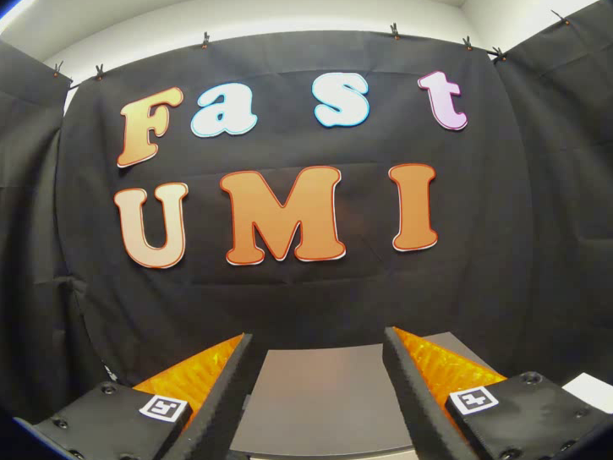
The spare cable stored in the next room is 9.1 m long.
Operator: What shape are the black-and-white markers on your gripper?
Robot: Roughly square
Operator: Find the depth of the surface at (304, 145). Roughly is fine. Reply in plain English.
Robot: Its depth is about 80 centimetres.
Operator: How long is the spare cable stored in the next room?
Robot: 9.1 m
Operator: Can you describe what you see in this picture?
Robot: Your two gripper fingers, with orange parts and black-and-white markers, point toward a grey surface in front of a black cloth backdrop with colourful letters spelling "Fast UMI".
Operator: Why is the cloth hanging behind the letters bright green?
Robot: The cloth behind the letters is black, not bright green.
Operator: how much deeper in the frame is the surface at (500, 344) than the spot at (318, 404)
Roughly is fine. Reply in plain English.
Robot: Just about 43 centimetres.
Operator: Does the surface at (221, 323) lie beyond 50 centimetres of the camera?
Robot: Yes
